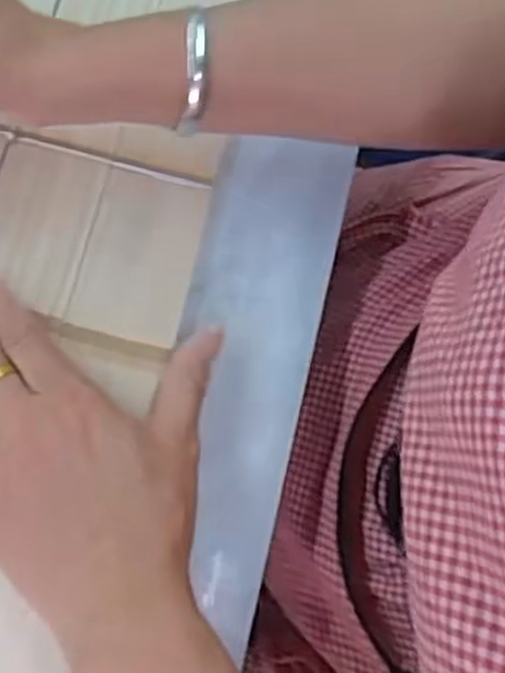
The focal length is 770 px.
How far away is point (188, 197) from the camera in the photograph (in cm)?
40.4

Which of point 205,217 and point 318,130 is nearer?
point 318,130

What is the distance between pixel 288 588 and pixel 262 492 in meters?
0.078

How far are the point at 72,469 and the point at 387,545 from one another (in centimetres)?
15.0

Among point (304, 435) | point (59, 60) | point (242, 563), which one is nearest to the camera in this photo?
point (59, 60)

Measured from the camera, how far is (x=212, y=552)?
1.277 feet

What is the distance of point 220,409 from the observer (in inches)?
15.35

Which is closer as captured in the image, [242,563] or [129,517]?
[129,517]

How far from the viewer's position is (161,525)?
1.082 feet

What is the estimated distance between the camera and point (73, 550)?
0.323 m

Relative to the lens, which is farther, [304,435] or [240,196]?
[304,435]

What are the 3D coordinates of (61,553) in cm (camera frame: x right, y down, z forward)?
(-7.9, 8.6, 32.5)

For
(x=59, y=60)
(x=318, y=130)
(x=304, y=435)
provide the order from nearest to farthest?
(x=59, y=60) < (x=318, y=130) < (x=304, y=435)

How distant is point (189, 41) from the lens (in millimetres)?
321

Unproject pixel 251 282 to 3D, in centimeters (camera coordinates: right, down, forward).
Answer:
(-0.2, -2.9, 39.7)

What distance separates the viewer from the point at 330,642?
0.430 metres

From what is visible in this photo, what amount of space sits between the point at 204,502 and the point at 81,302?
4.45 inches

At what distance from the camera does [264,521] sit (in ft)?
1.295

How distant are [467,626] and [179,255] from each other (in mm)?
229

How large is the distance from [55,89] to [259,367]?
0.548ft

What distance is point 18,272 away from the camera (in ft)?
1.266

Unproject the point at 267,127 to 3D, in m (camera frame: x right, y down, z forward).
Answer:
(0.007, -0.097, 0.349)
